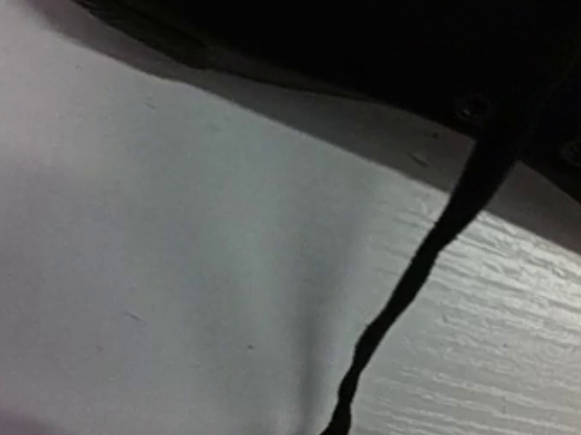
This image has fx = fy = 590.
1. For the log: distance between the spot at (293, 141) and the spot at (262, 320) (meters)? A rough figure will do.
roughly 0.04 m
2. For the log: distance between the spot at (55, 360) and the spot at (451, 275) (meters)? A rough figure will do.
roughly 0.10 m
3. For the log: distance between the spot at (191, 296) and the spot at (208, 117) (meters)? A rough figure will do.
roughly 0.04 m
